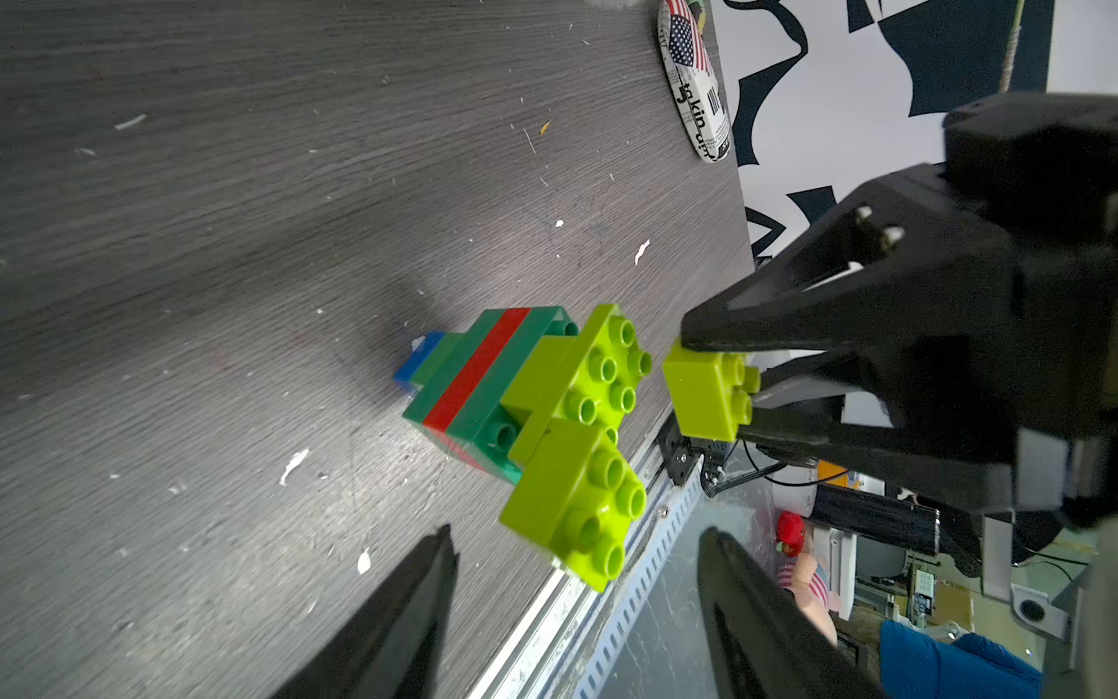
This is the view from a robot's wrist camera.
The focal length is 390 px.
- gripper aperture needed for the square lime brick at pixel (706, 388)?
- Maybe 0.028 m.
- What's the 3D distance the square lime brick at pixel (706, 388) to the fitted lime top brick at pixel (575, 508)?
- My estimate is 0.058 m.
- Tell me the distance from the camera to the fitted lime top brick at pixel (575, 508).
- That's 0.098 m.
